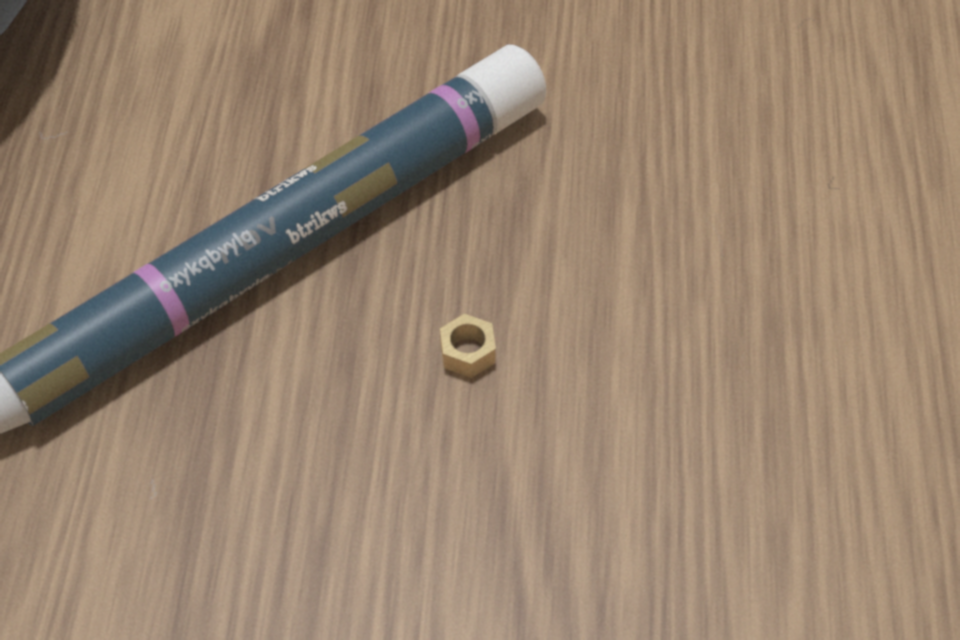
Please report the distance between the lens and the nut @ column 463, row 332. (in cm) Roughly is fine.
29
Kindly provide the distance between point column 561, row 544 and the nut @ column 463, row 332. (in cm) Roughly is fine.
5
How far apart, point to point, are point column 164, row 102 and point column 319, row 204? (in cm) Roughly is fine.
5
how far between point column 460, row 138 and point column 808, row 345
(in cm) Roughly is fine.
8
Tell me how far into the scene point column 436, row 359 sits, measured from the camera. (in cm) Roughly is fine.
29
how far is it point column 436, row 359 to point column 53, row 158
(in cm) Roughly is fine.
9
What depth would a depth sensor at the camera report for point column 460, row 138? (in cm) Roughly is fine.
31
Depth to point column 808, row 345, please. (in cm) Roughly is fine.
29
